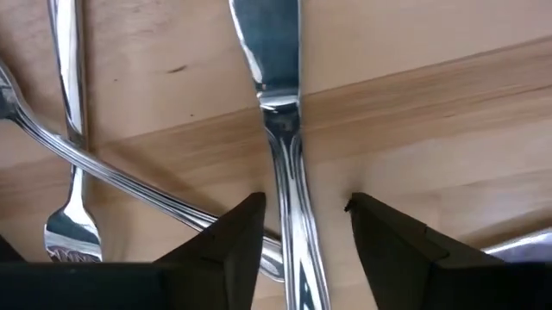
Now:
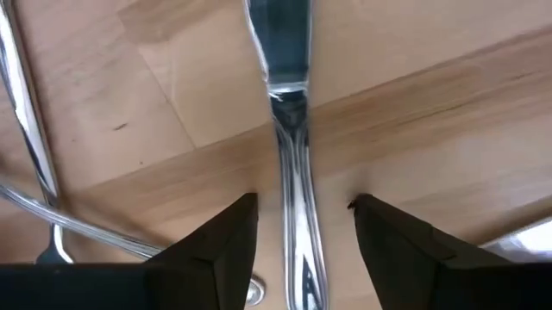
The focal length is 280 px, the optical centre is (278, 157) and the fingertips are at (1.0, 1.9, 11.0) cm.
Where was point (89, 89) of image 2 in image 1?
[149, 18]
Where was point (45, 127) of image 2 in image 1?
[86, 58]
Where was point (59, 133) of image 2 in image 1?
[100, 69]
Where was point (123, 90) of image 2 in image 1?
[194, 25]
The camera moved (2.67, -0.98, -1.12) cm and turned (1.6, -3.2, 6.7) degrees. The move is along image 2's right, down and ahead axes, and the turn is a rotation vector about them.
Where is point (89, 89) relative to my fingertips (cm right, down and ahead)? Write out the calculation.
Match in image 1: (149, 18)
Lens distortion: small
With the camera's turn undone = (149, 18) rotated by (-1.6, 3.2, -6.7) degrees = (155, 45)
Parallax in x = 155 - 89 = 66 px
Pixels from centre = 155 - 278 = -123 px
Depth = (focal length * move right - pixels from centre * move ahead) / parallax = (280 * 2.67 - (-123) * (-1.12)) / 66 = (747.6 - 137.76) / 66 = 609.84 / 66 = 9.2 cm
Right of the camera = (x - centre x) * depth / focal length = (89 - 278) * 9.2 / 280 = -6.2 cm
Down from the camera = (y - centre y) * depth / focal length = (89 - 157) * 9.2 / 280 = -2.2 cm
Offset = (right, down, depth) - fingertips = (-6.2, -2.2, 9.2) - (1.0, 1.9, 11.0) = (-7.2, -4.1, -1.8) cm
Between the fingers? no
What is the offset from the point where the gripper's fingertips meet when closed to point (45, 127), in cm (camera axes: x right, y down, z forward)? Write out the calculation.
Match in image 1: (86, 58)
Lens distortion: small
With the camera's turn undone = (86, 58) rotated by (-1.6, 3.2, -6.7) degrees = (100, 91)
Parallax in x = 100 - 45 = 55 px
Pixels from centre = 100 - 278 = -178 px
Depth = (focal length * move right - pixels from centre * move ahead) / parallax = (280 * 2.67 - (-178) * (-1.12)) / 55 = (747.6 - 199.36) / 55 = 548.24 / 55 = 10.0 cm
Right of the camera = (x - centre x) * depth / focal length = (45 - 278) * 10.0 / 280 = -8.3 cm
Down from the camera = (y - centre y) * depth / focal length = (127 - 157) * 10.0 / 280 = -1.1 cm
Offset = (right, down, depth) - fingertips = (-8.3, -1.1, 10.0) - (1.0, 1.9, 11.0) = (-9.3, -3.0, -1.0) cm
Between the fingers? no
